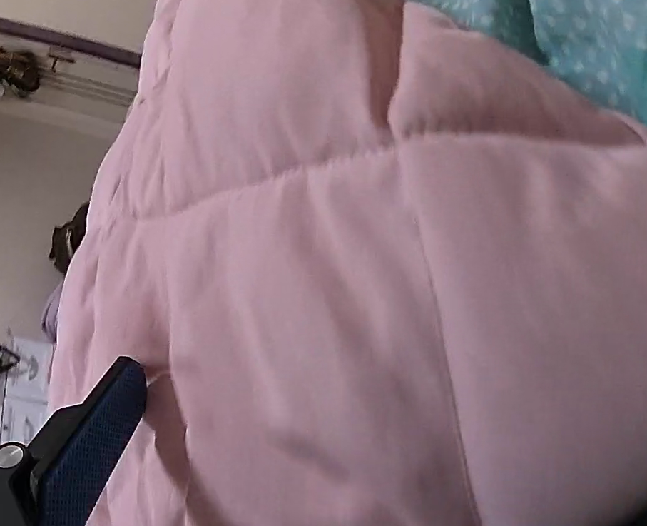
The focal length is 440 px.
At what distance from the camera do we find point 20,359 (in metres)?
1.450

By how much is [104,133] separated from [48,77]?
72.9 cm

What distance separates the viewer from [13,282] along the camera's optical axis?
1977 mm

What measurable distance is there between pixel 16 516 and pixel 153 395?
0.204 ft

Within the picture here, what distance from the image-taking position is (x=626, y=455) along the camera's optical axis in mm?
49

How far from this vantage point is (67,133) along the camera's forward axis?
2880 millimetres

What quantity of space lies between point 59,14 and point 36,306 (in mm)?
1639

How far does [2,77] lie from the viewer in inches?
87.34

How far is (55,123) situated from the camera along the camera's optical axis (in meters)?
2.842

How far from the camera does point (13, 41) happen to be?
1.991 metres

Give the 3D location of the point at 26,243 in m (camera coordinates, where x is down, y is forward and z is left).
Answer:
(-0.093, 2.167, 1.761)

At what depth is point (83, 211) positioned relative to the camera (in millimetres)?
2173

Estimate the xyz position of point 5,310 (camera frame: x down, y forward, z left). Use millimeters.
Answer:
(270, 1856, 1675)

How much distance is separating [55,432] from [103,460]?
14 millimetres

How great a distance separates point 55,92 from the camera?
258.3cm

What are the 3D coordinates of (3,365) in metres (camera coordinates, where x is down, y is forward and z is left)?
(0.430, 1.390, 1.287)
